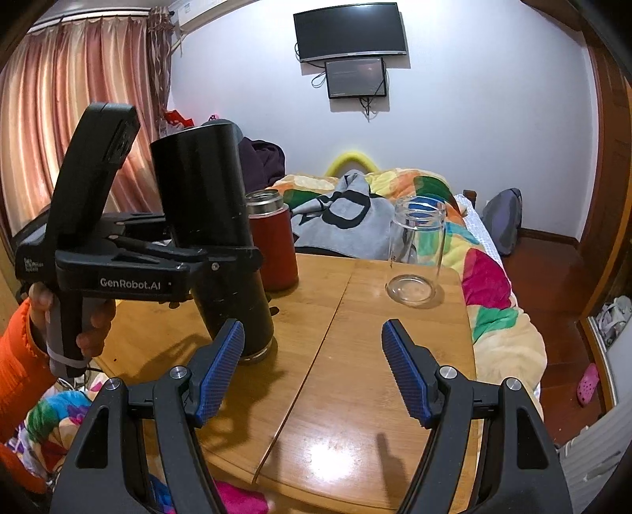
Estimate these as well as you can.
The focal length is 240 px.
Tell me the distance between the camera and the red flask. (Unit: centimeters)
28.8cm

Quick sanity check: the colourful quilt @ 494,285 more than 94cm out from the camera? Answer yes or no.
no

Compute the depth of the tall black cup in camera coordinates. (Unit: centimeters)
15.3cm

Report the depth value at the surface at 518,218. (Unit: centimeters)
117.5cm

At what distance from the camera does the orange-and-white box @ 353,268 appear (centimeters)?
not in this picture

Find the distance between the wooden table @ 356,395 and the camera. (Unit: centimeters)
18.3cm

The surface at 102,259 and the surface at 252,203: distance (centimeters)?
19.9cm

